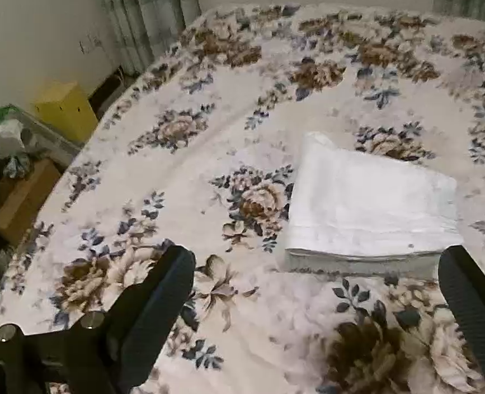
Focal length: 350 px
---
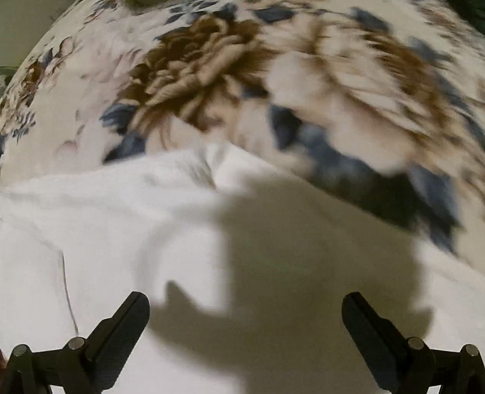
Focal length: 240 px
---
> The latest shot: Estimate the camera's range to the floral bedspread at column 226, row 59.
around 6.5 inches
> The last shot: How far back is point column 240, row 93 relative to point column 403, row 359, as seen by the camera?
around 4.2 inches
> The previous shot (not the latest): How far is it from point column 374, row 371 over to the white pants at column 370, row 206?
around 11.1 inches
